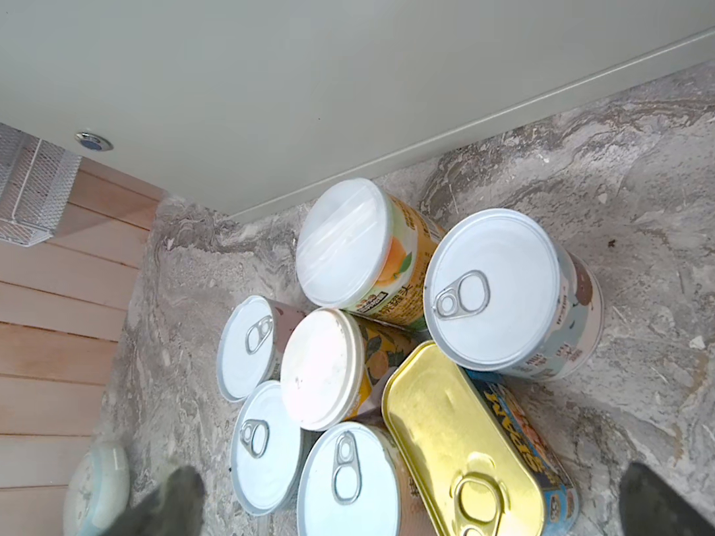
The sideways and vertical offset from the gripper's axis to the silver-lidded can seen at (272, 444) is 83 mm left and 151 mm down.
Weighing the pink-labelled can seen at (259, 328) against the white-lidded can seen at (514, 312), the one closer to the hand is the white-lidded can.
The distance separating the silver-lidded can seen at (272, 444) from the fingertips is 220 mm.
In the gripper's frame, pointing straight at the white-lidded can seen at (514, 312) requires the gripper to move down.
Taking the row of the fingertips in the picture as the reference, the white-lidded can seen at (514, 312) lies above it.
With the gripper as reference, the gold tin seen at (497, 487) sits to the right.
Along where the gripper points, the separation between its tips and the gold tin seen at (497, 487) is 66 mm.
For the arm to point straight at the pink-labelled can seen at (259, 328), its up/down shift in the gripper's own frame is 120 mm down.
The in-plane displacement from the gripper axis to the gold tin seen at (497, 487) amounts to 42 mm right and 94 mm down.
